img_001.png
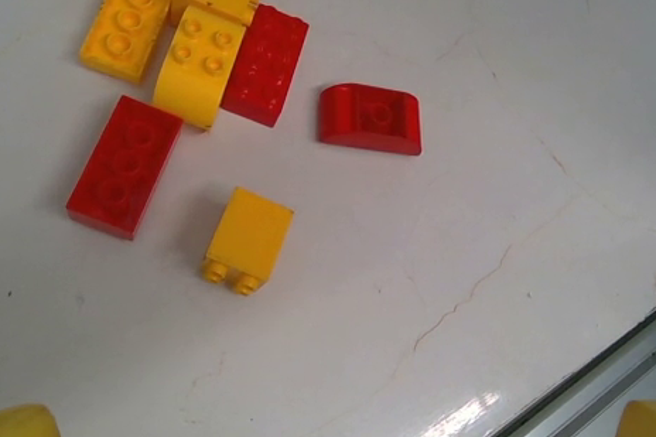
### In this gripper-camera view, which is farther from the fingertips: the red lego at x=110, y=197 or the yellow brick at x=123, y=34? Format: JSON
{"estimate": "yellow brick"}

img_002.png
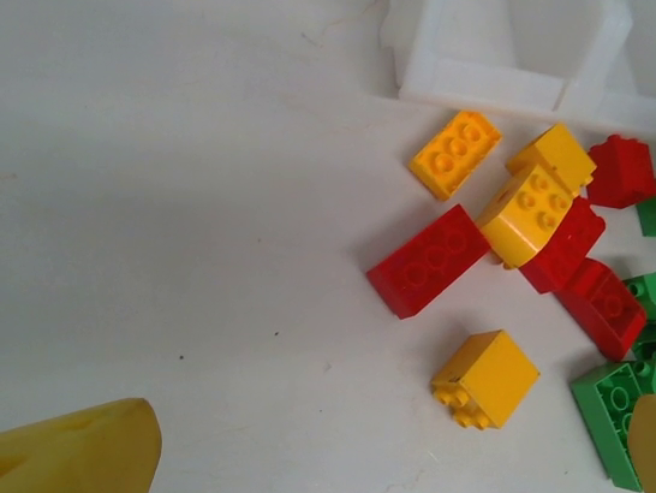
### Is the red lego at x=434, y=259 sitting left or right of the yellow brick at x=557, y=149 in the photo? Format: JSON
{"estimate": "left"}

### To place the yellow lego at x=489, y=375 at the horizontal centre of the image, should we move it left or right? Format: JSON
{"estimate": "left"}

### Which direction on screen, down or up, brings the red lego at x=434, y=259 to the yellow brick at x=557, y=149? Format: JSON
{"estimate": "up"}

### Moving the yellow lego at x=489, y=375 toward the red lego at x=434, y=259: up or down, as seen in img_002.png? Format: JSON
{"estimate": "up"}

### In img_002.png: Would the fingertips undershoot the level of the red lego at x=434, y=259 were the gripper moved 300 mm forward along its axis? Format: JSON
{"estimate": false}

